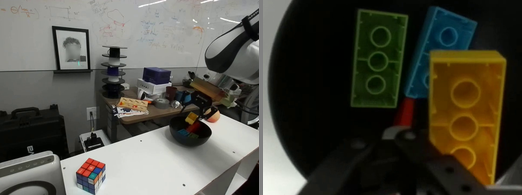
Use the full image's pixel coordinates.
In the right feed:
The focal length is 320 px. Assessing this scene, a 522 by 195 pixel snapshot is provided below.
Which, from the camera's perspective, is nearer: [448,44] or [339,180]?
[339,180]

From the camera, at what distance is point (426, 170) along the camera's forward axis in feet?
0.31

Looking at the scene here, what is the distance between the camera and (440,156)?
0.329ft

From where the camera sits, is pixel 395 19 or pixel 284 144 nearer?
pixel 284 144

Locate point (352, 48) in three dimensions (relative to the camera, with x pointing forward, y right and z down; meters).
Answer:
(0.219, -0.026, -0.033)

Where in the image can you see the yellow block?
[467, 105]

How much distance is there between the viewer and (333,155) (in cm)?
11.1

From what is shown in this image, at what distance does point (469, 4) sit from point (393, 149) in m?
0.13

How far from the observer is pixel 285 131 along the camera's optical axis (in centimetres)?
17.3

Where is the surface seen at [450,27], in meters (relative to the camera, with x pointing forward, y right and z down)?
(0.210, 0.039, -0.047)

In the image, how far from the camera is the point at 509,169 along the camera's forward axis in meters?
0.21

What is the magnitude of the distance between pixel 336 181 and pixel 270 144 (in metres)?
0.16

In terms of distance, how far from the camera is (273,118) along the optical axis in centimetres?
16.3

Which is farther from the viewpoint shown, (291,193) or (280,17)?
(291,193)

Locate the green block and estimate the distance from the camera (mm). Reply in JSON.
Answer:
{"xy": [379, 58], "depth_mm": 212}

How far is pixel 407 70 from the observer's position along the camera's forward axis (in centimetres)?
22.9

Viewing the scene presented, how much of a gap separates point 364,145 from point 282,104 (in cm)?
7.3

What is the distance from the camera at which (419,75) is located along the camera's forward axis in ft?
0.72
